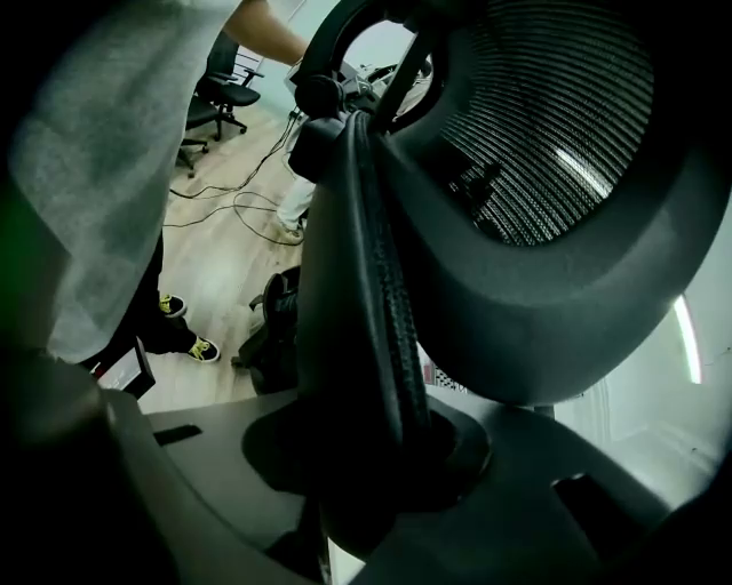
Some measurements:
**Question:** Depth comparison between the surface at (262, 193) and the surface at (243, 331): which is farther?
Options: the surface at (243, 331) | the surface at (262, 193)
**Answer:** the surface at (262, 193)

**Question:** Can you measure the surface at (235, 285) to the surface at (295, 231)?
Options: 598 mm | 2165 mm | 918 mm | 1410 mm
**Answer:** 598 mm

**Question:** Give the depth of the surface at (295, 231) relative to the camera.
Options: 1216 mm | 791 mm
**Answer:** 1216 mm

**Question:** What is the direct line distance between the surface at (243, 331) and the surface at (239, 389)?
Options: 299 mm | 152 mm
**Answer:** 299 mm

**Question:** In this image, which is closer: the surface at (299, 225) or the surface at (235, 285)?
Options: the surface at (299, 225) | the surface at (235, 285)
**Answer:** the surface at (235, 285)

